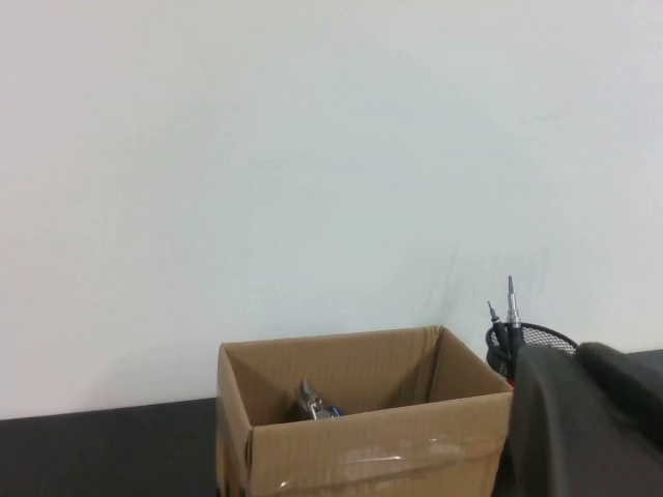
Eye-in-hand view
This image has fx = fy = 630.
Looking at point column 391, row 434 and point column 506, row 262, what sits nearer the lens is point column 391, row 434.
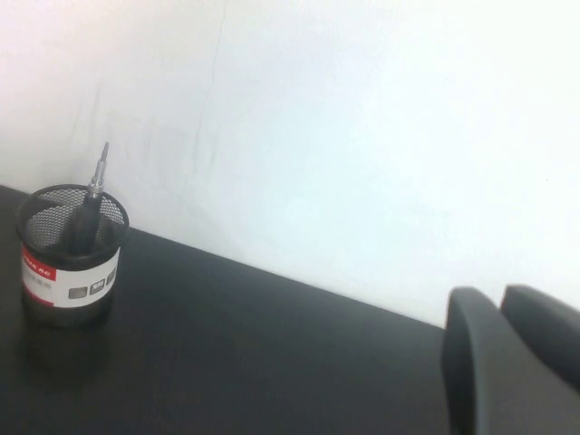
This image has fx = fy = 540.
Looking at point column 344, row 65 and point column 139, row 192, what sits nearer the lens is point column 344, row 65.
